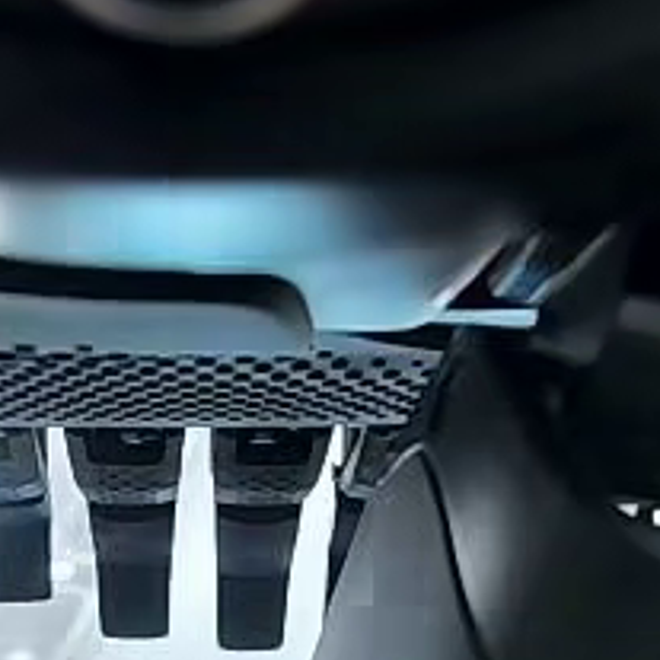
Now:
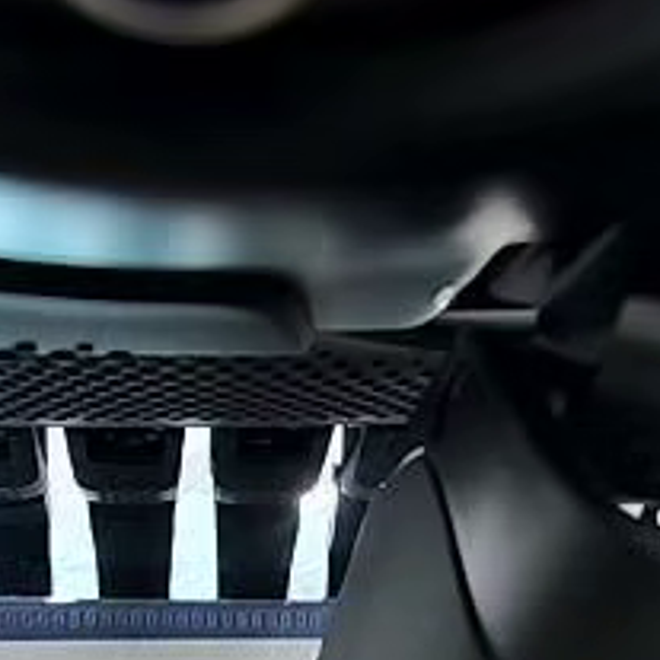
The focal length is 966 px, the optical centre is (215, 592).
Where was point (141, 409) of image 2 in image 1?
on the gripper
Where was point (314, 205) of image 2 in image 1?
on the gripper
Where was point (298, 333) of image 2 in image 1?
on the gripper
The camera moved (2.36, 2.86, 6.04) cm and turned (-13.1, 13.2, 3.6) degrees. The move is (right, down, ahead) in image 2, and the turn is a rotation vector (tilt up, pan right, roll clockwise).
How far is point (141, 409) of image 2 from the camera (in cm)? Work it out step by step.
In image 1: it moves with the camera, so can't triangulate
Estimated depth ≈ 9.7 cm
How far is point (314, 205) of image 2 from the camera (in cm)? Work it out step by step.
In image 1: it moves with the camera, so can't triangulate
Estimated depth ≈ 5.3 cm
